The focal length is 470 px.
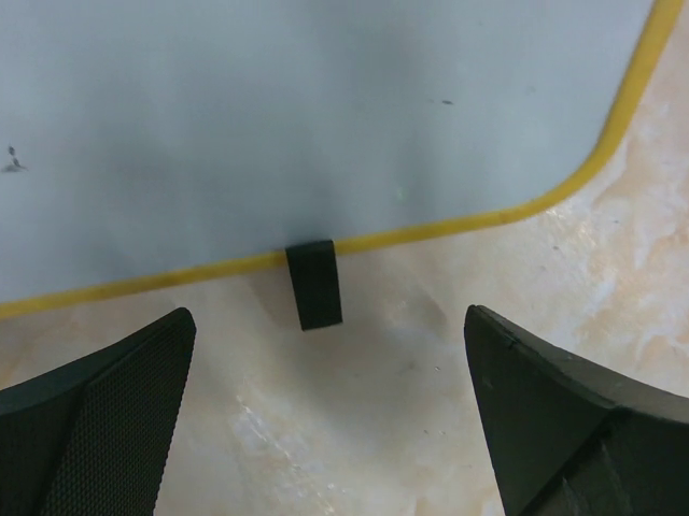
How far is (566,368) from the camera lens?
0.097 meters

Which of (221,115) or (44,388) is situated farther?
(221,115)

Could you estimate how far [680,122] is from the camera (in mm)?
164

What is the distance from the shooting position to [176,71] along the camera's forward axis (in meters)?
0.148

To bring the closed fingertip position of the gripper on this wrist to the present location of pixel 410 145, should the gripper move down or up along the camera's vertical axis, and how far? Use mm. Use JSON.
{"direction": "up", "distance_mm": 57}

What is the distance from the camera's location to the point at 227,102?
0.495 ft

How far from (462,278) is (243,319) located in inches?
3.07

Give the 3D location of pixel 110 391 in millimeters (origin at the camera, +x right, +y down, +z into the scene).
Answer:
(-47, 27, 91)

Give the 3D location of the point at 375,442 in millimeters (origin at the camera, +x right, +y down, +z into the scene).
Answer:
(11, 66, 168)

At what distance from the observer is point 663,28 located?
16.0 cm

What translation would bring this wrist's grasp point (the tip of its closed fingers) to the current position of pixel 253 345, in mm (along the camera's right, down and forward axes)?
(-27, 12, 14)

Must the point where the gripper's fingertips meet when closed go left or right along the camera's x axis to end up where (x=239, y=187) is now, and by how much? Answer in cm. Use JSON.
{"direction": "left", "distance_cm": 3.1}

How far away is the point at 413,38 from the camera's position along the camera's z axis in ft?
0.497

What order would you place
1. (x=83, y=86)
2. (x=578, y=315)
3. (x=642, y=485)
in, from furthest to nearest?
(x=578, y=315) > (x=83, y=86) > (x=642, y=485)

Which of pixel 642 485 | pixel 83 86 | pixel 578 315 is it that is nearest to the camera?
pixel 642 485

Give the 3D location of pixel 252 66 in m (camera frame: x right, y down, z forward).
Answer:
(-0.030, -0.062, 0.149)

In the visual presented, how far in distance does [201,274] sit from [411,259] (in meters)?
0.074

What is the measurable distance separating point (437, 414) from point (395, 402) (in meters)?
0.016

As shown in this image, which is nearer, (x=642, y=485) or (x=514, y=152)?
(x=642, y=485)

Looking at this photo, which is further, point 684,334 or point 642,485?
point 684,334

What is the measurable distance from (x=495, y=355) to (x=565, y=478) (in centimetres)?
4.1

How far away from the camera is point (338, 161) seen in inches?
6.20

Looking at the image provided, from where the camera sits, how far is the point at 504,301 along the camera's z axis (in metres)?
0.166

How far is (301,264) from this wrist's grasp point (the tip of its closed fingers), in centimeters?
2.2

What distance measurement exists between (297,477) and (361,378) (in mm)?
43

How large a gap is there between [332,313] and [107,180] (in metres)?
0.089

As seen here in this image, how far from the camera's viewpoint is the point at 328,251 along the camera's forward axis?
158mm
